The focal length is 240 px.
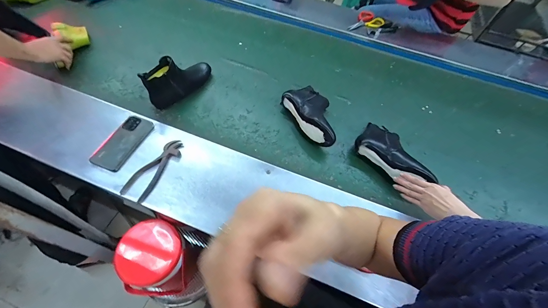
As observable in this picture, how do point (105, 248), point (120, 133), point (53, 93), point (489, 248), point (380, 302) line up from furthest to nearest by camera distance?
point (53, 93)
point (120, 133)
point (105, 248)
point (380, 302)
point (489, 248)

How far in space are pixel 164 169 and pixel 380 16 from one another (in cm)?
114.6

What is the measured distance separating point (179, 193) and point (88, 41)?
2.492 ft

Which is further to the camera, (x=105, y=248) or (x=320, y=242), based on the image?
(x=105, y=248)

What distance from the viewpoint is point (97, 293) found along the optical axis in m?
1.119

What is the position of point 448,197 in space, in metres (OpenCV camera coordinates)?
(0.400, 0.099, 0.547)

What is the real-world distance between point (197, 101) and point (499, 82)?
3.846 ft

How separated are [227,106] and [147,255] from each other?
0.490 meters

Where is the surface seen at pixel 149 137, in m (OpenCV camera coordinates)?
(-0.349, -0.046, 0.671)

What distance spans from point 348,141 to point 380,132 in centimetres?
9.7

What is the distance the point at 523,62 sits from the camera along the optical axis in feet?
3.491

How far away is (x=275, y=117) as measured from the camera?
0.798 m

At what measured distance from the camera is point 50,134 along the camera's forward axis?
669 mm

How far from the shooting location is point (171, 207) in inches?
23.00

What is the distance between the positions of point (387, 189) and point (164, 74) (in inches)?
28.52

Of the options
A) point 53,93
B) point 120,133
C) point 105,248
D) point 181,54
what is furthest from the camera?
point 181,54

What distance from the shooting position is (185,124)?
753 millimetres

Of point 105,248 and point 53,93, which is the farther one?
point 53,93

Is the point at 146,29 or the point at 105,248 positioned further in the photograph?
the point at 146,29

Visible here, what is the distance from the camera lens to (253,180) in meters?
0.633

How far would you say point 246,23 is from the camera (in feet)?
3.553

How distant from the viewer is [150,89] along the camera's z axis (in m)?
0.698

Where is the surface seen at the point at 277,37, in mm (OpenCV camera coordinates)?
(16, -512, 1048)
